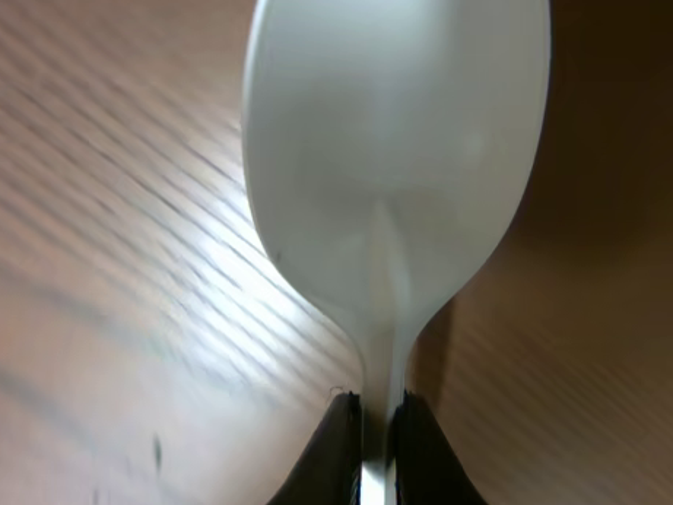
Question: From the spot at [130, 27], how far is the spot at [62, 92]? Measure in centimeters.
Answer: 2.5 cm

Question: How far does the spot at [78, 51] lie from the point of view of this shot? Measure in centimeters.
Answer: 11.6 cm

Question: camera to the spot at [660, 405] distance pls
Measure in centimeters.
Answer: 15.3 cm

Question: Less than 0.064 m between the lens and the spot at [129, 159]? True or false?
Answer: false

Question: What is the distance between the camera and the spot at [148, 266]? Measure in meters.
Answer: 0.142 m

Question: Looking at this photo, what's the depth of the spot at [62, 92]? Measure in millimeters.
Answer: 121 mm

